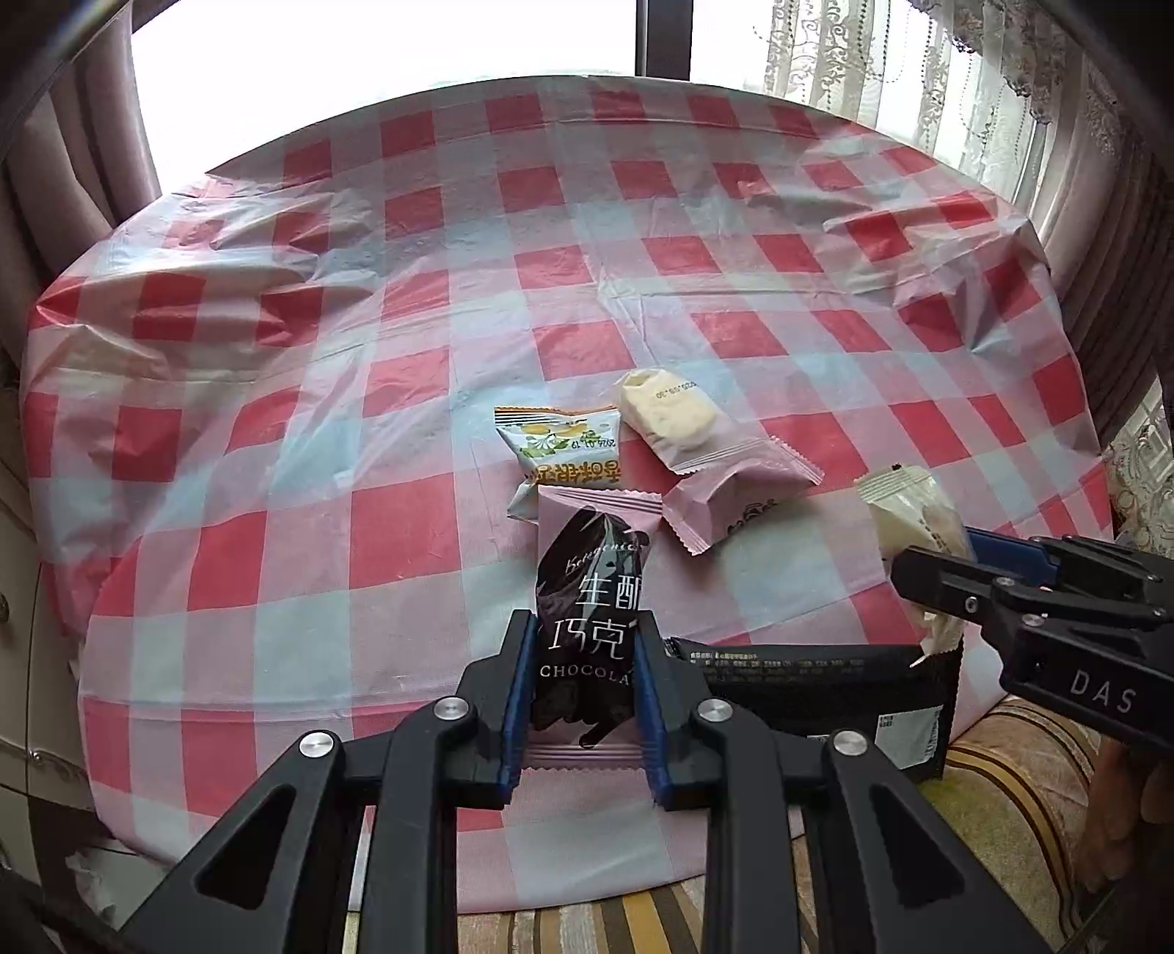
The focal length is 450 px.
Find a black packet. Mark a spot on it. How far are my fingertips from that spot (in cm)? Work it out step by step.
Where the fingertips would meet: at (577, 625), depth ≈ 13.1 cm
Black packet: at (593, 568), depth ≈ 11.8 cm
Forward = object depth - fingertip depth = 11.8 - 13.1 = -1.3 cm
Right of the fingertips ≈ 0.4 cm
Down from the fingertips ≈ -1.9 cm
Straight-line distance = sqrt(forward^2 + right^2 + down^2) = sqrt((-1.3)^2 + 0.4^2 + (-1.9)^2) = 2.3 cm
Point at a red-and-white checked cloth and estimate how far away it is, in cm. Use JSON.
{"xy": [275, 478], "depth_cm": 22.1}
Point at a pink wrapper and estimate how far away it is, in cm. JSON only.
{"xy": [735, 488], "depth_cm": 19.0}
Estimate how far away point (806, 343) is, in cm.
28.3
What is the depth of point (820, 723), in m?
0.130
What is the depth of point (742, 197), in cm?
36.1
